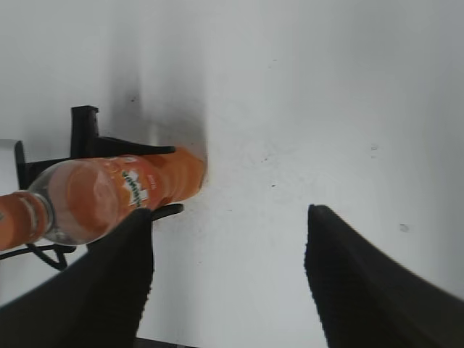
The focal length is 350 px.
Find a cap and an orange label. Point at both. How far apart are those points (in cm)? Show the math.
Cap: at (23, 212), depth ≈ 19.3 cm
Orange label: at (135, 179), depth ≈ 26.7 cm
Gap across the image ≈ 4.2 cm
Depth gap = 26.7 − 19.3 = 7.4 cm
Distance = √(gap across the image² + depth gap²) = √(4.2² + 7.4²) = 8.5 cm
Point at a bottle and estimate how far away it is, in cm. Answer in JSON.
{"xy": [80, 199], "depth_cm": 22.7}
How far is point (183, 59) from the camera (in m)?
0.405
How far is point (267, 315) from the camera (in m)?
0.396
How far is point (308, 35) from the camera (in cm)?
36.3
